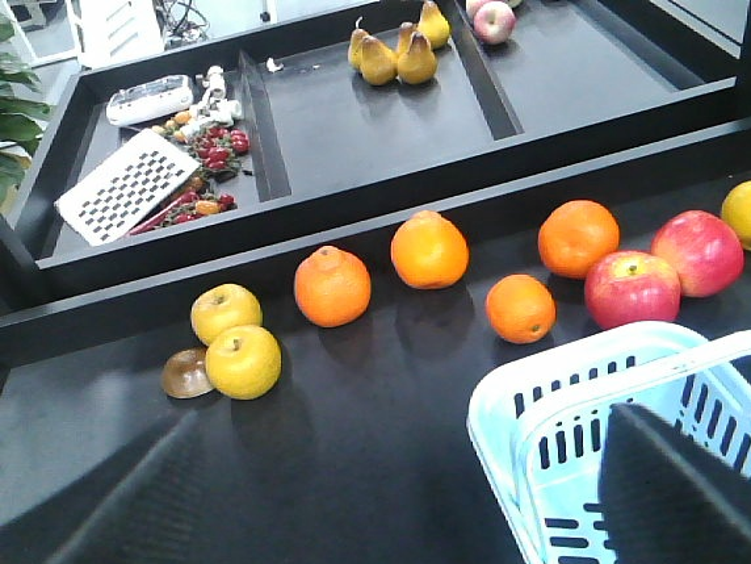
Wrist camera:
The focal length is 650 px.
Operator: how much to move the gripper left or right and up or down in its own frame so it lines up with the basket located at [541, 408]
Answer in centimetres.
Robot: 8.0 cm to the right; 12.6 cm down
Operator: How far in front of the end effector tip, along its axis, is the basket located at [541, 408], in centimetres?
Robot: ~21.5 cm
